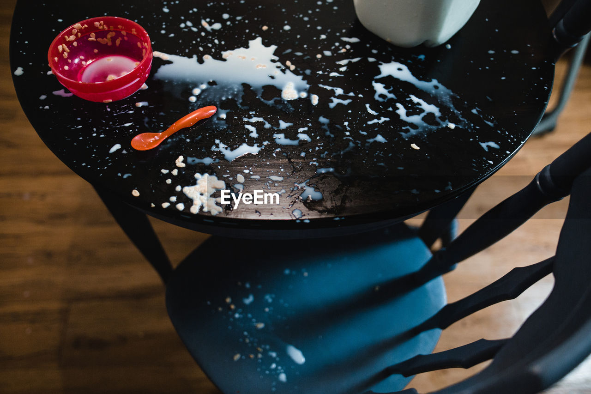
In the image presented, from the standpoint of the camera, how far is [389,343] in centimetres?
74

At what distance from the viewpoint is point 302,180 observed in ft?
1.97

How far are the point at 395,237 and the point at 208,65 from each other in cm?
51

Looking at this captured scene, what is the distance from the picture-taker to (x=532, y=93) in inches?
27.8

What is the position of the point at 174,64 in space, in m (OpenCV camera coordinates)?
(-0.21, -0.23, 0.71)

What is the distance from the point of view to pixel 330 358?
0.71m

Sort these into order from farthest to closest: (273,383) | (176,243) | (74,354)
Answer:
(176,243), (74,354), (273,383)

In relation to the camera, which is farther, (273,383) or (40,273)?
(40,273)

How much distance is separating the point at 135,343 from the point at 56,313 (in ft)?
0.83

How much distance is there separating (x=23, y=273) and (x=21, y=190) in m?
0.32

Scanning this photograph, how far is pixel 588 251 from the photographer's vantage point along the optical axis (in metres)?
0.40

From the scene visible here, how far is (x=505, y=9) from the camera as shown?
828 millimetres

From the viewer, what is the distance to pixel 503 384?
1.05 feet

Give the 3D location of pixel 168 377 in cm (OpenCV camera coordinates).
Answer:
(-34, 49, 108)

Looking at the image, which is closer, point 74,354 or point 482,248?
point 482,248

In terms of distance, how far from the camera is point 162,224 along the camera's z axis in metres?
1.35

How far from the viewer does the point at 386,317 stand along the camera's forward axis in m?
0.76

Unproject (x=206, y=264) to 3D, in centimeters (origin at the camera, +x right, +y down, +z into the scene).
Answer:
(-18, 14, 80)

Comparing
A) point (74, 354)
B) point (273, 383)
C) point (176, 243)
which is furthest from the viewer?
point (176, 243)

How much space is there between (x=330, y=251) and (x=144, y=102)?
454 millimetres

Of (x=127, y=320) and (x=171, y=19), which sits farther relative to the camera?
(x=127, y=320)

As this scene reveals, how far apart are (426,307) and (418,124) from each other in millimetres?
362

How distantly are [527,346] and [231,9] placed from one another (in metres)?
0.75
